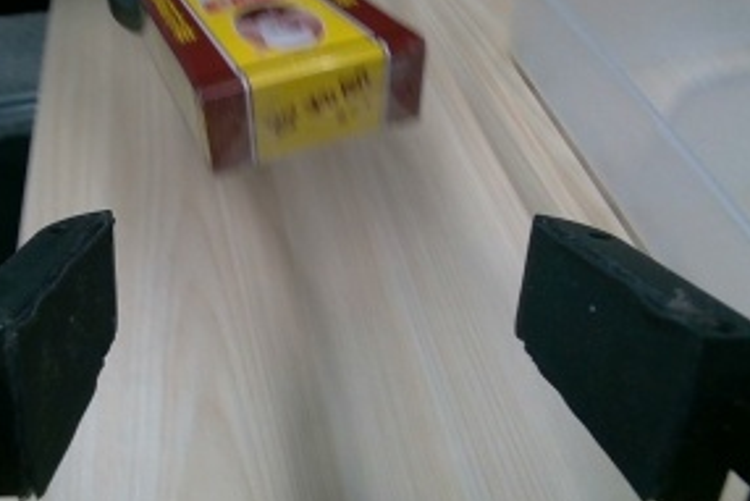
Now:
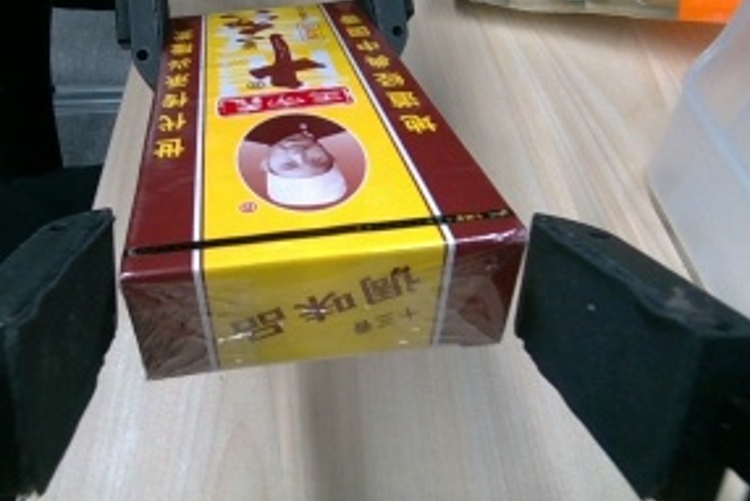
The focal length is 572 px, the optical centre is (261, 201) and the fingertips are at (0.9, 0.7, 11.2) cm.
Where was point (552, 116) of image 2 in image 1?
[429, 14]
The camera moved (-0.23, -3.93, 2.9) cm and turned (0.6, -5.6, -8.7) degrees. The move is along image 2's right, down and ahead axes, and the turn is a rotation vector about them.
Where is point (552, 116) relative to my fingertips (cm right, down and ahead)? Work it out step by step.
Same point in image 1: (429, 14)
Lens distortion: small
Corrected for the turn = (429, 14) rotated by (-0.6, 5.6, 8.7) degrees = (518, 47)
Parallax in y = 47 − 116 = -69 px
Pixels from centre = 47 − 201 = -154 px
Depth = (focal length × move down − pixels from centre × move ahead) / parallax = (572 × (-3.93) − (-154) × 2.9) / (-69) = (-2247.96 − (-446.6)) / (-69) = -1801.36 / (-69) = 26.1 cm
Right of the camera = (x − centre x) × depth / focal length = (552 − 261) × 26.1 / 572 = 13.3 cm
Down from the camera = (y − centre y) × depth / focal length = (116 − 201) × 26.1 / 572 = -3.9 cm
From the fingertips = (right, down, depth) − fingertips = (13.3, -3.9, 26.1) − (0.9, 0.7, 11.2) = (12.4, -4.6, 14.9) cm
Between the fingers? no
